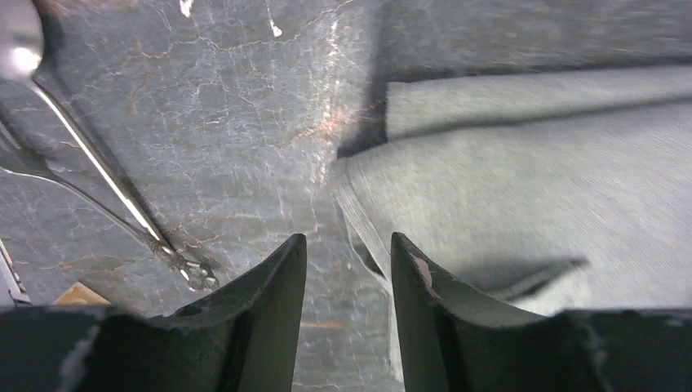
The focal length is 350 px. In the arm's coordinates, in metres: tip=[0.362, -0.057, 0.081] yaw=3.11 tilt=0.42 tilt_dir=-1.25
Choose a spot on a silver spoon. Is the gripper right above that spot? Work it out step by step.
Silver spoon: at (20, 20)
Spot straight below the gripper: (365, 172)
Gap right in the picture: about -0.185 m
Gap up in the picture: about 0.082 m
Picture right, in the arm's axes = (cos(yaw), sin(yaw)) = (cos(3.11), sin(3.11)) = (-1.000, 0.032)
Picture up, in the arm's axes = (-sin(yaw), cos(yaw)) = (-0.032, -1.000)
Move = gap right * picture right + gap up * picture up = -0.185 * (-1.000, 0.032) + 0.082 * (-0.032, -1.000) = (0.182, -0.088) m
New position = tip + move = (0.362, -0.057) + (0.182, -0.088) = (0.544, -0.145) m
Distance to move = sqrt(0.182^2 + (-0.088)^2) = 0.202 m
Lined up (within 0.02 m)? 0.202 >= 0.02, so no
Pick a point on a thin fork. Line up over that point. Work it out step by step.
Thin fork: at (22, 162)
Spot straight below the gripper: (365, 172)
Gap right in the picture: about -0.230 m
Gap up in the picture: about -0.001 m
Picture right, in the arm's axes = (cos(yaw), sin(yaw)) = (cos(3.11), sin(3.11)) = (-1.000, 0.032)
Picture up, in the arm's axes = (-sin(yaw), cos(yaw)) = (-0.032, -1.000)
Move = gap right * picture right + gap up * picture up = -0.230 * (-1.000, 0.032) + (-0.001) * (-0.032, -1.000) = (0.230, -0.006) m
New position = tip + move = (0.362, -0.057) + (0.230, -0.006) = (0.592, -0.063) m
Distance to move = sqrt(0.230^2 + (-0.006)^2) = 0.230 m
Lined up before the move (within 0.02 m)? 0.230 >= 0.02, so no
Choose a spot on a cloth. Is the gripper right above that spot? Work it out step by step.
Cloth: at (527, 175)
Spot straight below the gripper: (365, 172)
Gap right in the picture: about 0.092 m
Gap up in the picture: about 0.003 m
Picture right, in the arm's axes = (cos(yaw), sin(yaw)) = (cos(3.11), sin(3.11)) = (-1.000, 0.032)
Picture up, in the arm's axes = (-sin(yaw), cos(yaw)) = (-0.032, -1.000)
Move = gap right * picture right + gap up * picture up = 0.092 * (-1.000, 0.032) + 0.003 * (-0.032, -1.000) = (-0.092, 0.000) m
New position = tip + move = (0.362, -0.057) + (-0.092, 0.000) = (0.270, -0.057) m
Distance to move = sqrt((-0.092)^2 + 0.000^2) = 0.092 m
Lined up (within 0.02 m)? 0.092 >= 0.02, so no
